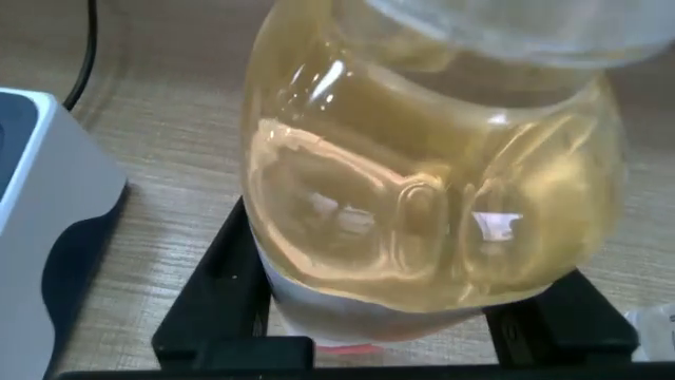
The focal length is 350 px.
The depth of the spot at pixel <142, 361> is 163 mm.
